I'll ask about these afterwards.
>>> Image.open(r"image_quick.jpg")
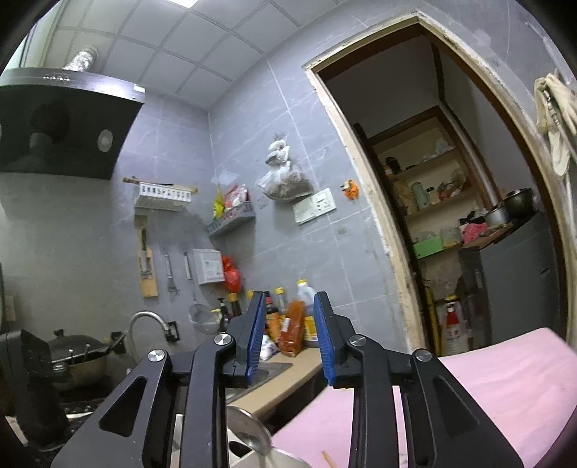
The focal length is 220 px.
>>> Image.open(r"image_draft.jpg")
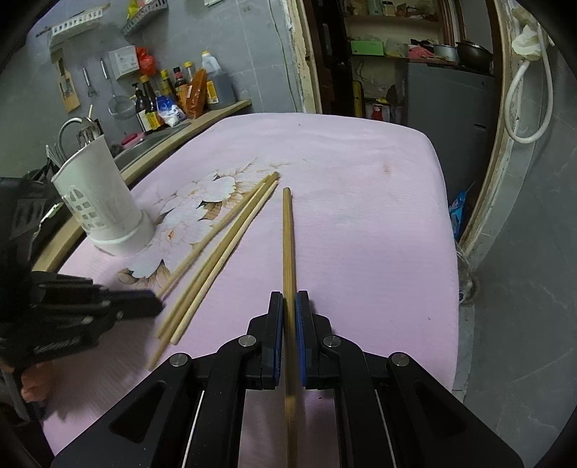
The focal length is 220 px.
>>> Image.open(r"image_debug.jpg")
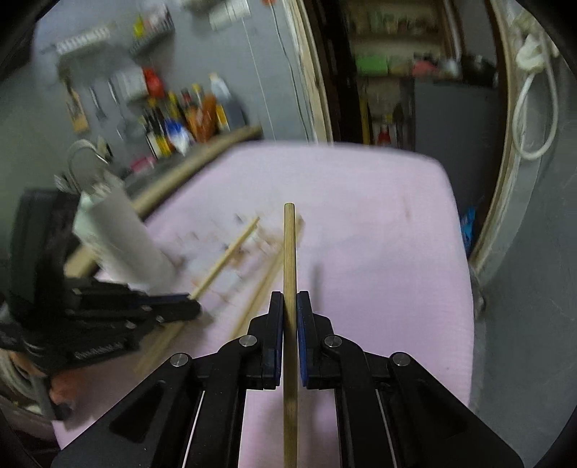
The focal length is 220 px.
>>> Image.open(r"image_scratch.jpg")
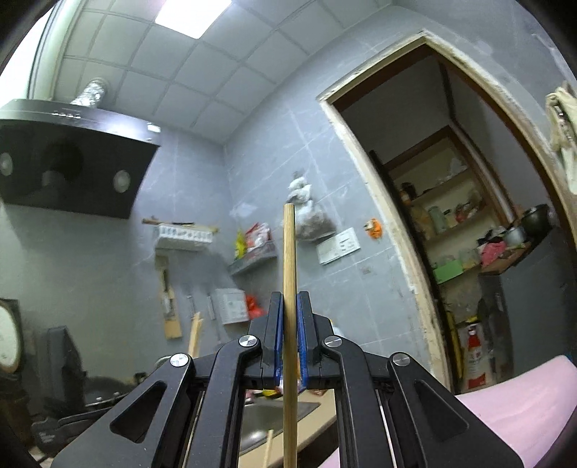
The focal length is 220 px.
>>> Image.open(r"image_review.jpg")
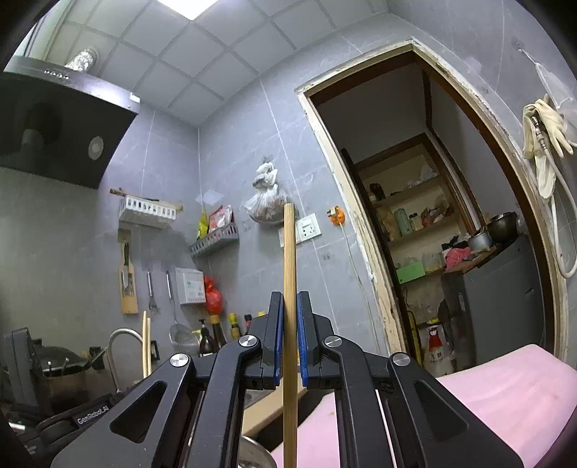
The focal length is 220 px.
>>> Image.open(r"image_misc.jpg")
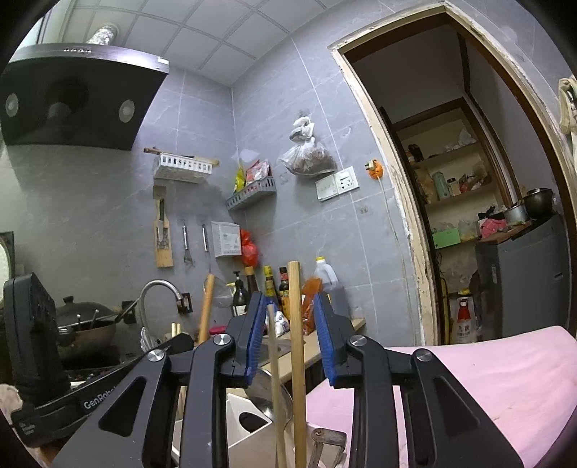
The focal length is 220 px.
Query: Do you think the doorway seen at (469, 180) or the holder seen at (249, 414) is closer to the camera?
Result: holder
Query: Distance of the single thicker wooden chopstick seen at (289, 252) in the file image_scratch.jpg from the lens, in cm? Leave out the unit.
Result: 12.6
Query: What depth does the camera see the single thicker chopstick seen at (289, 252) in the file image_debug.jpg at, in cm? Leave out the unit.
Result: 12.6
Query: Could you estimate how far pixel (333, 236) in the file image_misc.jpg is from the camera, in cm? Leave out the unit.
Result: 81.9
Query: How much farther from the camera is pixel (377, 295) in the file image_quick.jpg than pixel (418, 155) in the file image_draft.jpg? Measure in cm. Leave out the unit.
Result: 45.0
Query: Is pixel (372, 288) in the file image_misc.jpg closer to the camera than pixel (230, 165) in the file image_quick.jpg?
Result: Yes.
